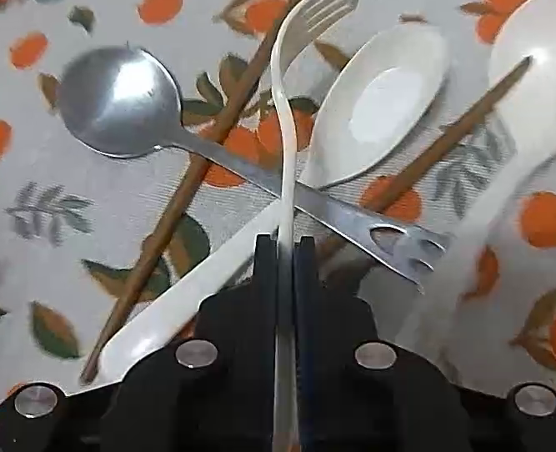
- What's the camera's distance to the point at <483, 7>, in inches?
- 7.4 inches
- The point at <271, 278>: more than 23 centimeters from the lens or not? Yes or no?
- no
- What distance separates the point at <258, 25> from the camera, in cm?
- 19.8 centimeters
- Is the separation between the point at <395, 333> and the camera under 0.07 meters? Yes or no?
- no
